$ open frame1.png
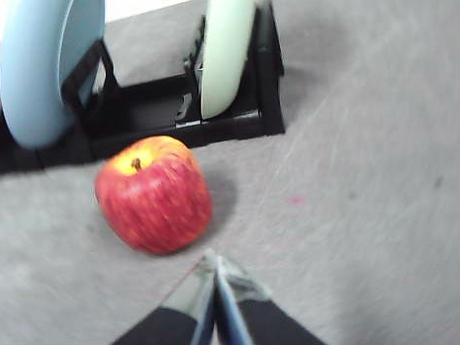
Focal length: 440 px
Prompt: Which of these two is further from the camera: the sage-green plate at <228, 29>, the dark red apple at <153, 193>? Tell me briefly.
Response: The sage-green plate, I'd say.

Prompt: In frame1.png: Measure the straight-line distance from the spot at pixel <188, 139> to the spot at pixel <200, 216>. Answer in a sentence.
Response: It comes to 0.122 m.

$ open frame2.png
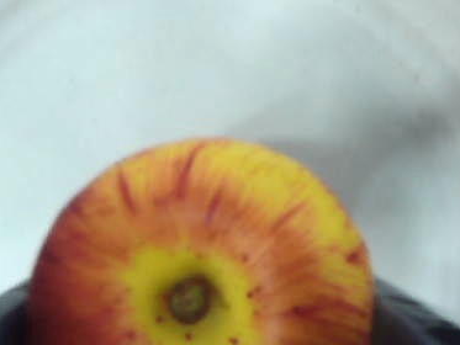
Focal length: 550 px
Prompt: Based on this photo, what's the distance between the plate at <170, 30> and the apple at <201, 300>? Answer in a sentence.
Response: The distance is about 0.096 m.

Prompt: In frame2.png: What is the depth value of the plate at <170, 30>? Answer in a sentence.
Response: I'd estimate 0.168 m.

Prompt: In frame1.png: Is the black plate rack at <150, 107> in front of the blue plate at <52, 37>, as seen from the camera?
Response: No.

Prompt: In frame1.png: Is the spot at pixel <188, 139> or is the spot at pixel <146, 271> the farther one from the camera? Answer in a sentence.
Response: The more distant is the spot at pixel <188, 139>.

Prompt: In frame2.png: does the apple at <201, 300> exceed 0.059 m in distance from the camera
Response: Yes.

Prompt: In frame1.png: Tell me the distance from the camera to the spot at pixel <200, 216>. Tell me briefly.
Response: About 0.286 m.

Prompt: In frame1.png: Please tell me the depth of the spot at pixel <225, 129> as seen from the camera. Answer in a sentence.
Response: That's 0.383 m.

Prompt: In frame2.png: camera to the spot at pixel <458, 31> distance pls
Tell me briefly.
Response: 0.143 m or so.

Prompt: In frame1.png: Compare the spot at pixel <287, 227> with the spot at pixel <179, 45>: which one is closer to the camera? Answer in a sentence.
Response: The spot at pixel <287, 227> is nearer.

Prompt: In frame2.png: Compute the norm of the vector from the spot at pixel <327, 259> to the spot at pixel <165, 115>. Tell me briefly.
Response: Roughly 0.083 m.

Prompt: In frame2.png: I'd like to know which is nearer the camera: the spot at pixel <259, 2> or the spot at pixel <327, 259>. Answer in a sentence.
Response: The spot at pixel <327, 259> is closest.

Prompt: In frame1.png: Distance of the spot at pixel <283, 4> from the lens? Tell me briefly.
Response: 0.611 m from the camera.

